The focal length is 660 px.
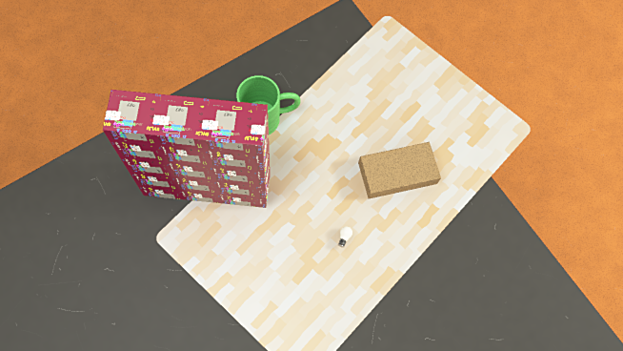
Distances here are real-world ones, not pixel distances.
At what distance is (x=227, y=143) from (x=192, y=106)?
0.069 m

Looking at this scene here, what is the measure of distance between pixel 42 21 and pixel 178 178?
56.18 inches

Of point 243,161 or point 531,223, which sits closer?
point 243,161

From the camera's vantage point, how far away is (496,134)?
1191 millimetres

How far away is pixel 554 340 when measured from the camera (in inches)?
42.31

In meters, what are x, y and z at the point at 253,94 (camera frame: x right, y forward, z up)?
(-0.101, 1.160, 0.141)

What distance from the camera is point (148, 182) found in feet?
3.450

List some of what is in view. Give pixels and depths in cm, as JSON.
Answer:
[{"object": "box", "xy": [399, 170], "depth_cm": 112.5}]

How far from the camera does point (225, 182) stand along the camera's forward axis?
101.7 centimetres

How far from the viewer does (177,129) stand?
2.830ft

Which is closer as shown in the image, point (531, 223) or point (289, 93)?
point (289, 93)

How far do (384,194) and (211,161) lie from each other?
0.336 metres

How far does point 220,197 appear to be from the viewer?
1094 millimetres

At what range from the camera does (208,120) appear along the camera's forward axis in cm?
86.9

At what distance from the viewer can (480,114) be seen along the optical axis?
120.3cm

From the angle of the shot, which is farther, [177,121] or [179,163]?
[179,163]

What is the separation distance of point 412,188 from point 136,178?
1.518ft

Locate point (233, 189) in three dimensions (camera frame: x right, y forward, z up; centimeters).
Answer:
(-12.3, 104.4, -2.2)
